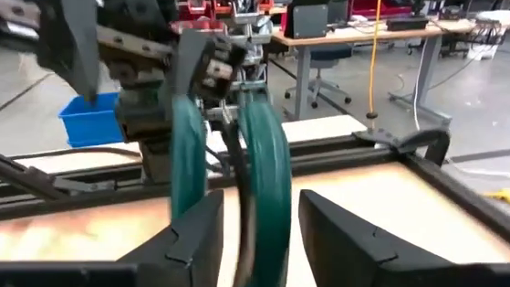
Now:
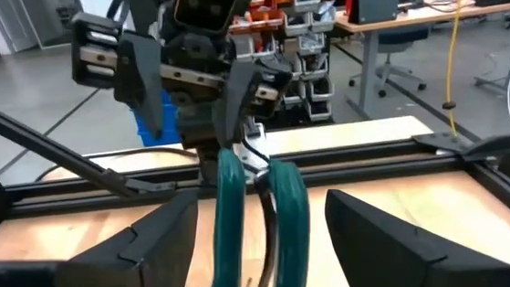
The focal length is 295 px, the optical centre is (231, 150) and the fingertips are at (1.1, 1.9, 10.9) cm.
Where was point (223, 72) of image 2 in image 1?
[171, 41]
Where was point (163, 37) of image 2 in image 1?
out of view
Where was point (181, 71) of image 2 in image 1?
[122, 36]
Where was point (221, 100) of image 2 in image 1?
[169, 75]
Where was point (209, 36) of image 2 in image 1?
out of view
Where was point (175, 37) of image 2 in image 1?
out of view
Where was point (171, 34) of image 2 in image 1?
out of view
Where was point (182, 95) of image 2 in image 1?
[123, 67]
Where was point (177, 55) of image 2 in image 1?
[117, 18]
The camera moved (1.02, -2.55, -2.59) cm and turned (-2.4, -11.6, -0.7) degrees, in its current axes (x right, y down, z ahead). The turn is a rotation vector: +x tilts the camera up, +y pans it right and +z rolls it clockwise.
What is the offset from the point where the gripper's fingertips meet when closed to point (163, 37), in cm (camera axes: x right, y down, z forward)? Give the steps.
In image 1: out of view, so can't triangulate
Depth: about 24.6 cm
Right of the camera = (x - centre x) * depth / focal length = (163 - 231) * 24.6 / 295 = -5.7 cm
Down from the camera = (y - centre y) * depth / focal length = (37 - 150) * 24.6 / 295 = -9.4 cm
Offset = (right, down, depth) - fingertips = (-5.7, -9.4, 24.6) - (1.1, 1.9, 10.9) = (-6.8, -11.3, 13.7) cm
Would closing now pinch that exact spot? no
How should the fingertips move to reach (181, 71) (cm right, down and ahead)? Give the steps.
In image 1: (122, 36)
Lens distortion: small
With the camera's turn undone = (122, 36) rotated by (2.4, 11.6, 0.7) degrees = (186, 27)
Disparity in y = 27 - 71 = -44 px
Pixels from centre = 27 - 150 = -123 px
Depth = (focal length * move down - pixels from centre * move ahead) / disparity = (295 * (-2.55) - (-123) * (-2.59)) / (-44) = (-752.25 - 318.57) / (-44) = -1070.82 / (-44) = 24.3 cm
Right of the camera = (x - centre x) * depth / focal length = (181 - 231) * 24.3 / 295 = -4.1 cm
Down from the camera = (y - centre y) * depth / focal length = (71 - 150) * 24.3 / 295 = -6.5 cm
Offset = (right, down, depth) - fingertips = (-4.1, -6.5, 24.3) - (1.1, 1.9, 10.9) = (-5.2, -8.4, 13.4) cm
Would closing now pinch that exact spot? no
